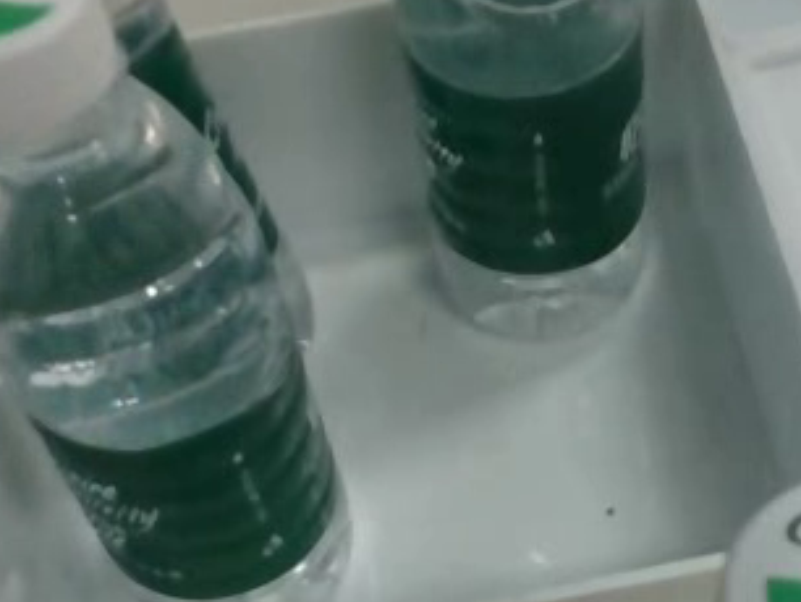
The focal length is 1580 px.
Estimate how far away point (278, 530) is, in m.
0.373
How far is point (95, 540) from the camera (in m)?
0.413
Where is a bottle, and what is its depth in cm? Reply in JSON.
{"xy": [519, 3], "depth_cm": 36.3}
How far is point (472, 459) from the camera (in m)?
0.442
